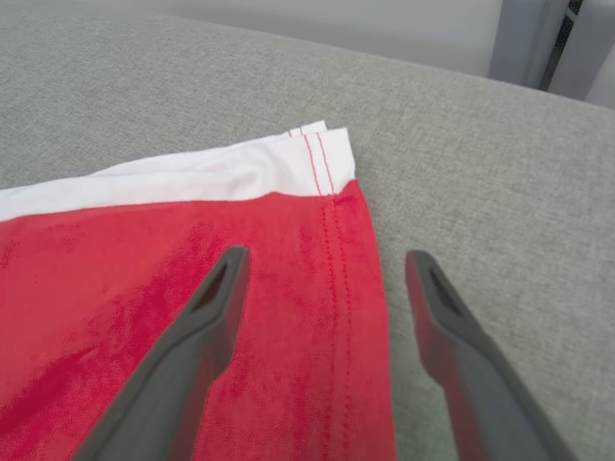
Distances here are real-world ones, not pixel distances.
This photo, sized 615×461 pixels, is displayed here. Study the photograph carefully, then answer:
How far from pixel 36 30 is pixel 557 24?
45.8 cm

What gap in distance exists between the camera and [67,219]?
17.3 centimetres

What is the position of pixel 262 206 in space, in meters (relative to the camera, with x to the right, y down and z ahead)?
(-0.018, -0.010, 0.160)

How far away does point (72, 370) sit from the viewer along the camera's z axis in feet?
0.45

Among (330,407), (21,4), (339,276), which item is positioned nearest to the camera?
(330,407)

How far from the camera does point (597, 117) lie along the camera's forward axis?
0.16m

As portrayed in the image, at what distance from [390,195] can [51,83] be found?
8.82 inches

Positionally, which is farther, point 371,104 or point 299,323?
point 371,104

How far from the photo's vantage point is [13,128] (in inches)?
9.13

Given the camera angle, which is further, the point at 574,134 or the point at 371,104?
the point at 371,104

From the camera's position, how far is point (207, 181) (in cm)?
17.0

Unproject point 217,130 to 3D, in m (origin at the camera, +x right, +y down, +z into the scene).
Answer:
(-0.043, -0.048, 0.195)

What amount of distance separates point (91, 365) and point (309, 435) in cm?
7.8

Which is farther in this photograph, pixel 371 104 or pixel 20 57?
pixel 20 57

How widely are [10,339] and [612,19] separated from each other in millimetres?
488

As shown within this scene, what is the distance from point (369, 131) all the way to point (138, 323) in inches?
4.80

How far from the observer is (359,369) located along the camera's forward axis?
0.12 metres

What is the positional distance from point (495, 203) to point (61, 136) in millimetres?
219

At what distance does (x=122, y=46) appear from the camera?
0.26m

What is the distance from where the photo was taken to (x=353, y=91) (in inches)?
7.68

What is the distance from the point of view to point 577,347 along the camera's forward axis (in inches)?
4.55

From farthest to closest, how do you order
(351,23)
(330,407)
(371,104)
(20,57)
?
(351,23) → (20,57) → (371,104) → (330,407)

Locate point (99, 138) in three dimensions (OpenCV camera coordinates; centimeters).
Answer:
(-10.7, -4.8, 21.1)
